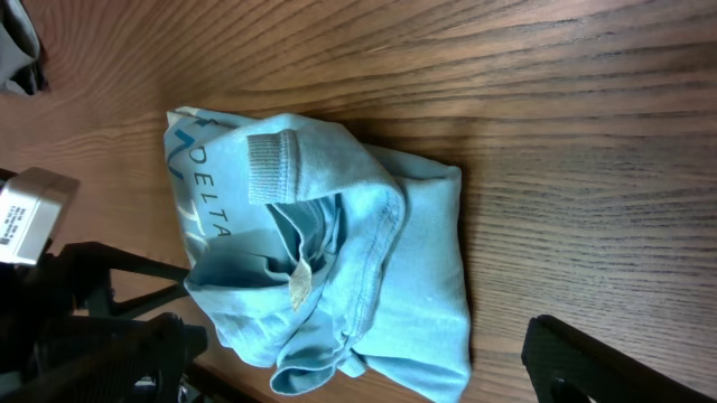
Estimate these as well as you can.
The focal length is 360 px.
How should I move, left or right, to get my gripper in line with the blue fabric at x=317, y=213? left
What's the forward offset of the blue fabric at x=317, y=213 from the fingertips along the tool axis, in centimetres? about 10.3 centimetres
